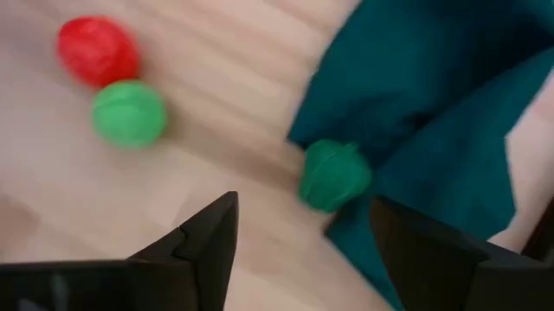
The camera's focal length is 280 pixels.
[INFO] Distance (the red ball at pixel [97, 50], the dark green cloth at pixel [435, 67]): 0.252 m
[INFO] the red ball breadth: 0.051 m
